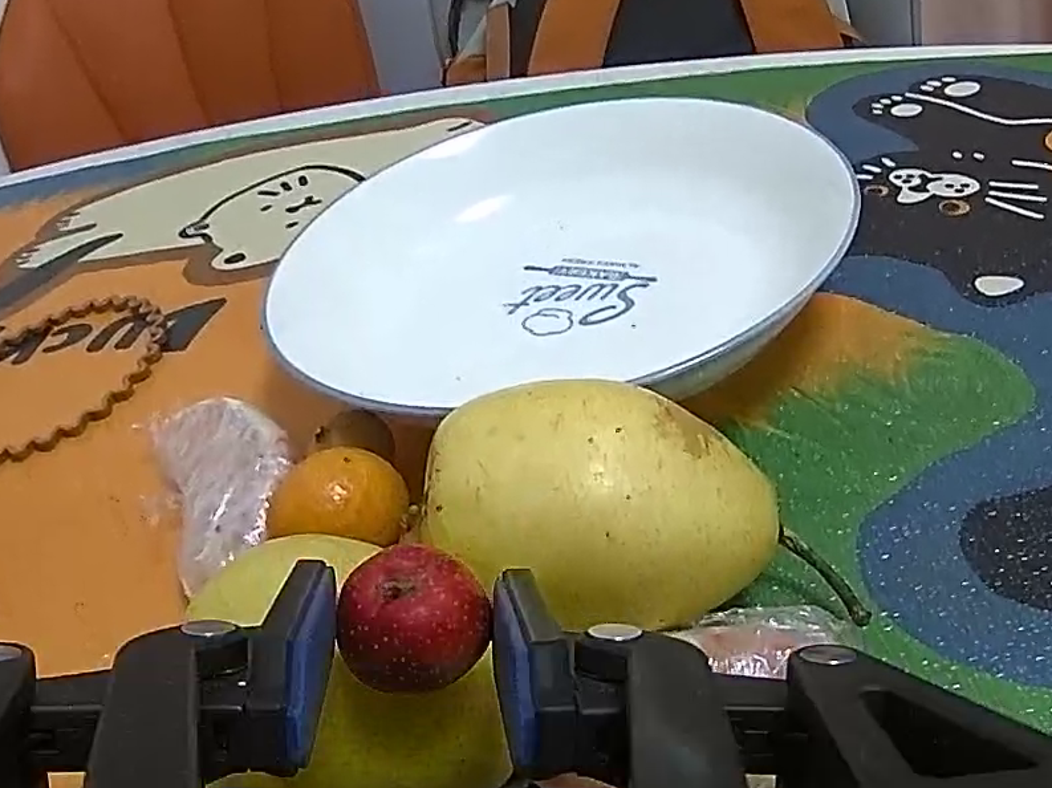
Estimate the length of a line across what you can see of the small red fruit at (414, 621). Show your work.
Physical span ≈ 2.1 cm
Edge pixels: (414, 544), (414, 693)
Span in the image = 693 - 544 = 149 px
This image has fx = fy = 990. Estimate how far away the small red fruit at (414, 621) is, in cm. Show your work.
Depth = focal length · physical span / span in the image = 990 · 2.1 / 149 = 14.0 cm
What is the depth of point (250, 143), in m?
0.634
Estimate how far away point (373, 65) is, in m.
1.126
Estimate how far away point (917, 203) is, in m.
0.348
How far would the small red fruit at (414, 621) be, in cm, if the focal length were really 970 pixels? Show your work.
Depth = focal length · physical span / span in the image = 970 · 2.1 / 149 = 13.7 cm
